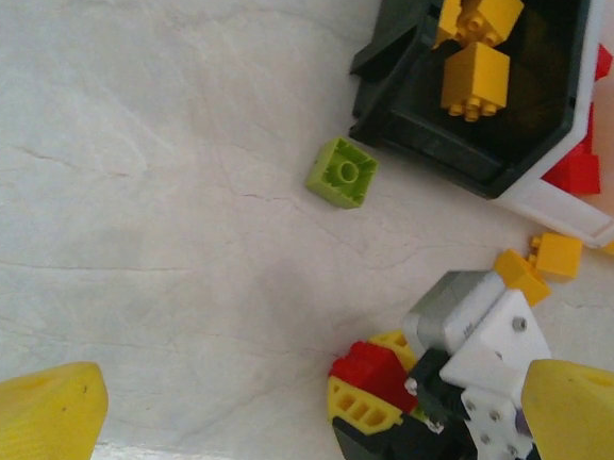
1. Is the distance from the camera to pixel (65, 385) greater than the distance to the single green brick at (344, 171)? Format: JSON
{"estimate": false}
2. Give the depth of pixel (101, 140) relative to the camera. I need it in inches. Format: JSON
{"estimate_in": 8}
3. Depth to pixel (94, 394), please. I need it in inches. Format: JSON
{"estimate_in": 4}
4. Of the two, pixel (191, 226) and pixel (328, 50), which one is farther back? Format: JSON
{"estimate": "pixel (328, 50)"}
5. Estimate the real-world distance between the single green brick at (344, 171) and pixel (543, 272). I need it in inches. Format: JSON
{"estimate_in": 8}
